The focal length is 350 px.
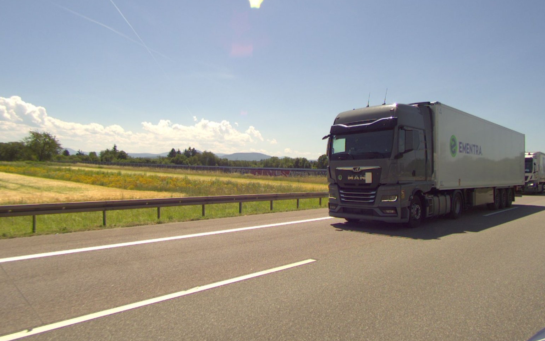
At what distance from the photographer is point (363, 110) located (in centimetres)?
1168

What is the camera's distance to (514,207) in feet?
59.4

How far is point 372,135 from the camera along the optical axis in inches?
525

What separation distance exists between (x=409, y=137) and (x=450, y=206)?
396 cm

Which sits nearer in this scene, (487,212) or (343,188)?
(343,188)

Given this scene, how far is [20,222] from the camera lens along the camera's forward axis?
1263cm

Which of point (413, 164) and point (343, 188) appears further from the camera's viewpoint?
point (343, 188)

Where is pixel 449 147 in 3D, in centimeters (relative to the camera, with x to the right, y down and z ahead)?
(615, -77, 1285)

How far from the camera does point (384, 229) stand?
33.6 feet

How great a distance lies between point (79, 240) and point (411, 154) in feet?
30.8

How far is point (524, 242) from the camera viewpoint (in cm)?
855

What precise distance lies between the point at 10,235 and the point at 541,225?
15.3 metres

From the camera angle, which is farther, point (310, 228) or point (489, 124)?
point (489, 124)

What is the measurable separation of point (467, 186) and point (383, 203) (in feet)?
21.6

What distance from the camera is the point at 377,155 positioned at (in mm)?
10924

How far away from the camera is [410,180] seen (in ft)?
35.4

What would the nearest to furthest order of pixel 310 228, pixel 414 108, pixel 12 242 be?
pixel 12 242, pixel 310 228, pixel 414 108

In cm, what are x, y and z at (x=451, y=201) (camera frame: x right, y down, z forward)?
(631, 107, 1305)

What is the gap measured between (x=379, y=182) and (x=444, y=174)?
3200mm

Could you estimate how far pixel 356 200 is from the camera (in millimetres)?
11278

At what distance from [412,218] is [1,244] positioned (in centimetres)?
1081

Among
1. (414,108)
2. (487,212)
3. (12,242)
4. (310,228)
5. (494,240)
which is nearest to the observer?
(12,242)

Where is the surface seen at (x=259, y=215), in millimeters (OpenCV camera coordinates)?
(-533, 1703, 13949)
